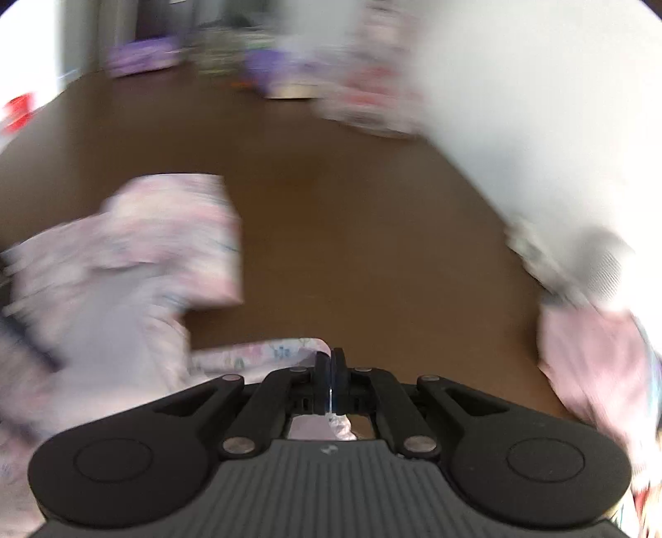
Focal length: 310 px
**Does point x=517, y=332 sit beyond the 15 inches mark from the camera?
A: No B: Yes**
A

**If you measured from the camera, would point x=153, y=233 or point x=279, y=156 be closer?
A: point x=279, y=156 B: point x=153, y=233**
B

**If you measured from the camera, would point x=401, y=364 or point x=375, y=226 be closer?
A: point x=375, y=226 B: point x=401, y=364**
B

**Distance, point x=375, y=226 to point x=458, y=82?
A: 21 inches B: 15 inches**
B

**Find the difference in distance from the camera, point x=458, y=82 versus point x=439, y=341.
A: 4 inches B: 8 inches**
B

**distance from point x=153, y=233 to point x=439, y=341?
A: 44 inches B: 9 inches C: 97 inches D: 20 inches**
B

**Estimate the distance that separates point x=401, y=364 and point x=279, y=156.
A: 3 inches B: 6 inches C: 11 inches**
C

